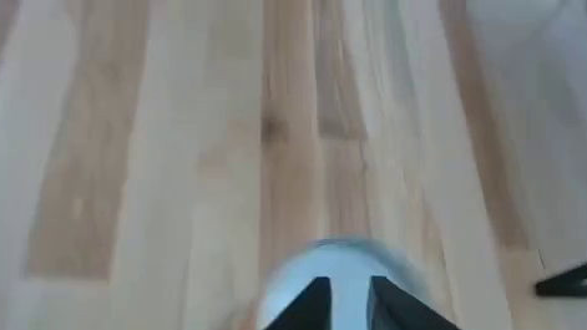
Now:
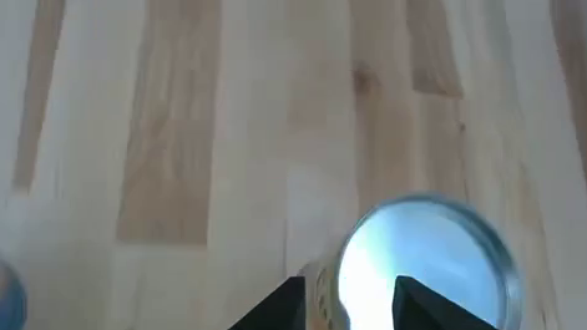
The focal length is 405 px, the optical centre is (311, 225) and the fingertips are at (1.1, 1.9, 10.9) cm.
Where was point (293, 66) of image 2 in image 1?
[206, 117]
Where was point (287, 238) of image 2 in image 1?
[187, 275]
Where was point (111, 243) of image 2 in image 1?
[16, 277]
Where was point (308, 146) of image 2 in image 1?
[214, 189]
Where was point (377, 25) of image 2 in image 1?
[287, 80]
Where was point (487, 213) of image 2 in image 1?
[390, 245]
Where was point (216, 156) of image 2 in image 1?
[125, 199]
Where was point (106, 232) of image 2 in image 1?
[12, 267]
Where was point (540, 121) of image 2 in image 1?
[443, 162]
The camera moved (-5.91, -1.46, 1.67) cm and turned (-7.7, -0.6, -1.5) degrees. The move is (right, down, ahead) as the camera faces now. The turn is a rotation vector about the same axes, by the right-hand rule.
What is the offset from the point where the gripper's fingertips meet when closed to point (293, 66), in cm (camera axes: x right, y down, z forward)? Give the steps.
In image 1: (206, 117)
Lens distortion: small
Without the rotation = (206, 117) rotated by (7.7, 0.6, 1.5) degrees = (209, 54)
Shift in x = 209 - 293 = -84 px
Pixels from centre = 209 - 311 = -102 px
Depth = (focal length * move right - pixels from centre * move ahead) / shift = (405 * (-5.91) - (-102) * 1.67) / (-84) = (-2393.55 - (-170.34)) / (-84) = -2223.21 / (-84) = 26.5 cm
Right of the camera = (x - centre x) * depth / focal length = (293 - 311) * 26.5 / 405 = -1.2 cm
Down from the camera = (y - centre y) * depth / focal length = (66 - 225) * 26.5 / 405 = -10.4 cm
Offset = (right, down, depth) - fingertips = (-1.2, -10.4, 26.5) - (1.1, 1.9, 10.9) = (-2.3, -12.3, 15.6) cm
Is that point where the fingertips would close? no
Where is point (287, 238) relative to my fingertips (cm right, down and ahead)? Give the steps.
In image 1: (187, 275)
Lens distortion: small
Without the rotation = (187, 275) rotated by (7.7, 0.6, 1.5) degrees = (192, 217)
Shift in x = 192 - 287 = -95 px
Pixels from centre = 192 - 311 = -119 px
Depth = (focal length * move right - pixels from centre * move ahead) / shift = (405 * (-5.91) - (-119) * 1.67) / (-95) = (-2393.55 - (-198.73)) / (-95) = -2194.82 / (-95) = 23.1 cm
Right of the camera = (x - centre x) * depth / focal length = (287 - 311) * 23.1 / 405 = -1.4 cm
Down from the camera = (y - centre y) * depth / focal length = (238 - 225) * 23.1 / 405 = 0.7 cm
Offset = (right, down, depth) - fingertips = (-1.4, 0.7, 23.1) - (1.1, 1.9, 10.9) = (-2.5, -1.2, 12.2) cm
Is that point where the fingertips would close? no
